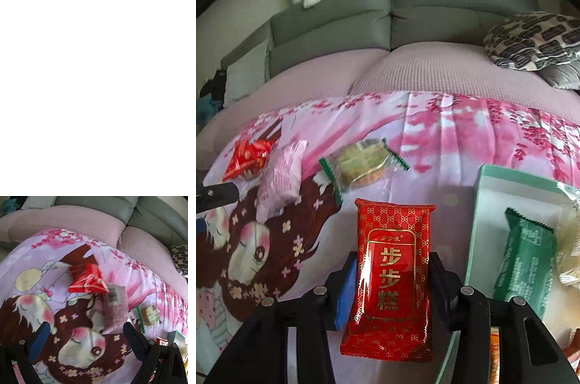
<question>The spot at (9, 320) and the spot at (117, 269): how much farther off is the second one?</question>
<answer>Roughly 129 millimeters.</answer>
<question>Estimate the distance that separates the pink packet at (115, 307) and the pink cartoon cloth at (10, 277).</question>
<answer>Roughly 242 millimeters.</answer>
<question>Let me know the depth of the pink packet at (115, 307).</question>
<answer>Roughly 157 millimeters.</answer>
